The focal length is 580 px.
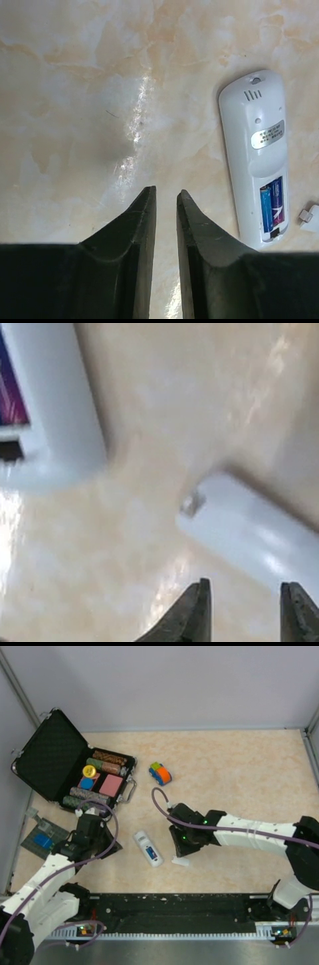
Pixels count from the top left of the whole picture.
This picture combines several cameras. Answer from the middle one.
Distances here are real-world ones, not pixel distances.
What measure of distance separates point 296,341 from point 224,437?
0.04 metres

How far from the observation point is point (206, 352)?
0.542 ft

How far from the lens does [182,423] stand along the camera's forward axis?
17.8cm

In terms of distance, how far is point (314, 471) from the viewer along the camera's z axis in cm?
16.8

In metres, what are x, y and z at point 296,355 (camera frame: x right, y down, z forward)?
(0.038, -0.035, 0.156)

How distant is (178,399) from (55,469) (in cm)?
4.2

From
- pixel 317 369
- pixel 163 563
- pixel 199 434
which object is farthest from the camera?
pixel 163 563

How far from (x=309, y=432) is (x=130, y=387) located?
2.18 inches

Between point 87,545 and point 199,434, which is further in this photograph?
point 87,545

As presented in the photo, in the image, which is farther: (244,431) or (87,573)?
(87,573)

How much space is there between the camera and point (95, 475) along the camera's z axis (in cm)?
19.8

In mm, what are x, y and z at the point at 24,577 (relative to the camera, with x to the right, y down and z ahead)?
(-50, 37, 231)

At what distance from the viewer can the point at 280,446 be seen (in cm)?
16.8

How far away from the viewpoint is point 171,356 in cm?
17.0

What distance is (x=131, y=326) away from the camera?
6.71 inches

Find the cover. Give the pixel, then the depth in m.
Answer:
[271, 542], 0.183 m

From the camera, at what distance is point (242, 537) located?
0.19 m
